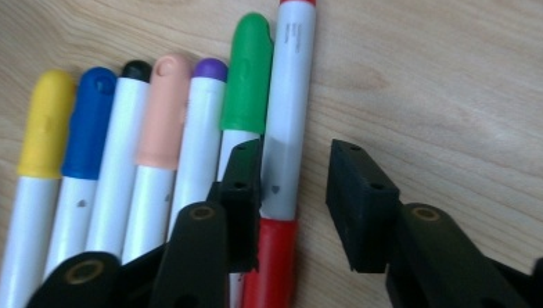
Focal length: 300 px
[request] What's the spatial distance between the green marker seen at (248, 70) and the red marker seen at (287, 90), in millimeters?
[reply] 17 millimeters
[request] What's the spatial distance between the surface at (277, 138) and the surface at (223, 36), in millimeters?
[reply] 55 millimeters
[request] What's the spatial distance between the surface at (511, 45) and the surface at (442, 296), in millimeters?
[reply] 110 millimeters
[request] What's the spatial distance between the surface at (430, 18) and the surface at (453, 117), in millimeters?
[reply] 40 millimeters
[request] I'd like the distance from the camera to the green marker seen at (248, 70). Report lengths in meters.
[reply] 0.113 meters
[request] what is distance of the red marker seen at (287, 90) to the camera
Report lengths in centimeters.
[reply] 11.1 centimeters
